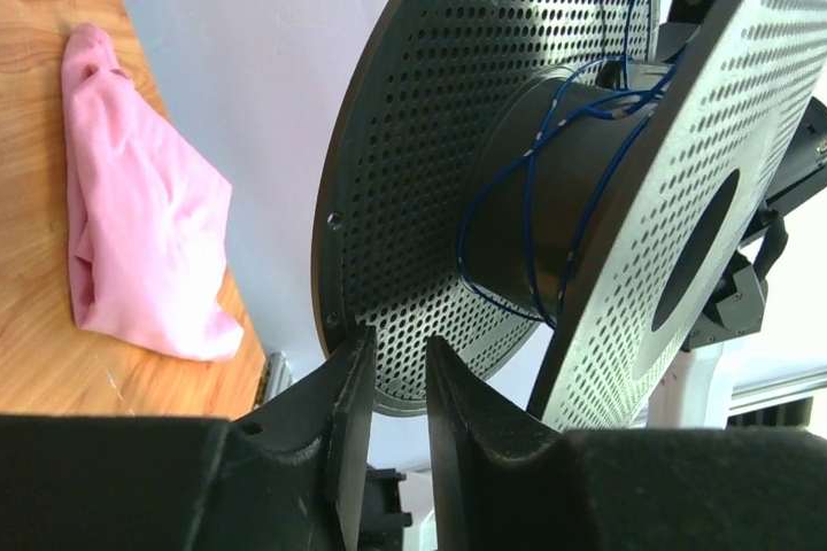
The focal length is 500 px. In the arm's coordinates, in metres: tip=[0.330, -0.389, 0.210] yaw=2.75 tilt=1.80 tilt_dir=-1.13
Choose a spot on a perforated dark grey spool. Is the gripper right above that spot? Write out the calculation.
Perforated dark grey spool: at (454, 51)
Where the gripper would land: (398, 342)
Error right in the image ≈ -0.072 m (measured in the arm's xy plane; from this camera angle, the point appears right of the landing spot)
Error up in the image ≈ -0.017 m (measured in the arm's xy plane; from this camera angle, the point appears above the landing spot)
Image right, in the arm's axes = (cos(yaw), sin(yaw)) = (cos(2.75), sin(2.75)) = (-0.924, 0.382)
Image up, in the arm's axes = (-sin(yaw), cos(yaw)) = (-0.382, -0.924)
Move = error right · image right + error up · image up = -0.072 · (-0.924, 0.382) + (-0.017) · (-0.382, -0.924) = (0.073, -0.012) m
Target = tip + move = (0.330, -0.389) + (0.073, -0.012) = (0.403, -0.401) m
Distance to move = √(0.073² + (-0.012)²) = 0.074 m
Lined up (within 0.02 m)? 0.074 ≥ 0.02, so no
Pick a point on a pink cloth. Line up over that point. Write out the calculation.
Pink cloth: at (146, 189)
Where the gripper would land: (398, 342)
Error right in the image ≈ -0.136 m
Error up in the image ≈ 0.229 m
Image right, in the arm's axes = (cos(yaw), sin(yaw)) = (cos(2.75), sin(2.75)) = (-0.924, 0.382)
Image up, in the arm's axes = (-sin(yaw), cos(yaw)) = (-0.382, -0.924)
Move = error right · image right + error up · image up = -0.136 · (-0.924, 0.382) + 0.229 · (-0.382, -0.924) = (0.038, -0.264) m
Target = tip + move = (0.330, -0.389) + (0.038, -0.264) = (0.368, -0.653) m
Distance to move = √(0.038² + (-0.264)²) = 0.267 m
Already lined up (within 0.02 m)? 0.267 ≥ 0.02, so no
